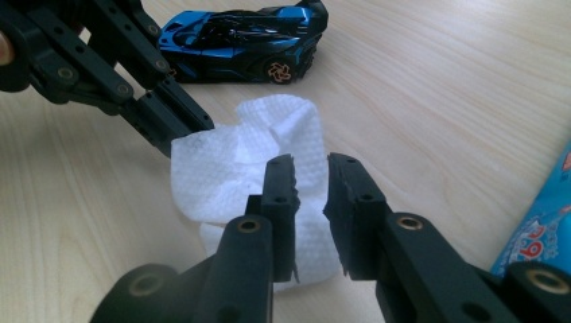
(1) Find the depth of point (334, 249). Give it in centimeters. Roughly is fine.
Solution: 12 cm
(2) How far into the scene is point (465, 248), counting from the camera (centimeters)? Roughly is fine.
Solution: 14 cm
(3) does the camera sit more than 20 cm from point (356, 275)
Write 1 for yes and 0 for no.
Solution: 0
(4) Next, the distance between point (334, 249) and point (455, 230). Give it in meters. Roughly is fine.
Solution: 0.07 m
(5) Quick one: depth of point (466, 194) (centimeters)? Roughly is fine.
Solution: 15 cm
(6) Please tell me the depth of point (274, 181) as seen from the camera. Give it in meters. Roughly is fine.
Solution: 0.08 m
